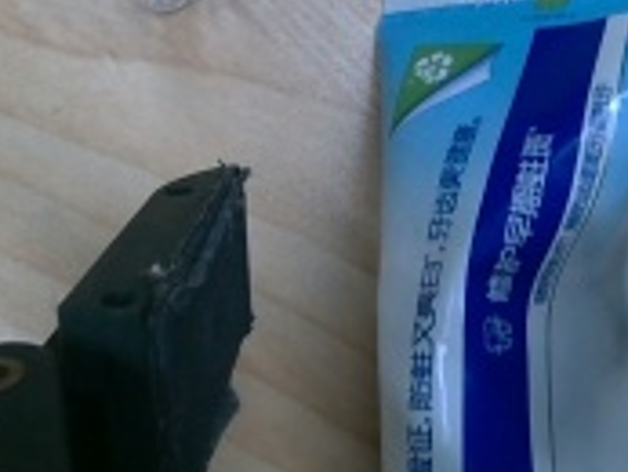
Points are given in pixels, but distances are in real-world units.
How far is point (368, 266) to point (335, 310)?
About 0.9 centimeters.

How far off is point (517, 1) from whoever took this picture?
About 11.5 centimeters.

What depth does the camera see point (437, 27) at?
About 12.0 centimeters.

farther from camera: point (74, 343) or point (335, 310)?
Point (335, 310).

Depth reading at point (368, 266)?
About 12.6 centimeters.

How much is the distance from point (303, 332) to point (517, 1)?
About 6.0 centimeters.

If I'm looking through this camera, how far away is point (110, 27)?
About 12.6 centimeters.

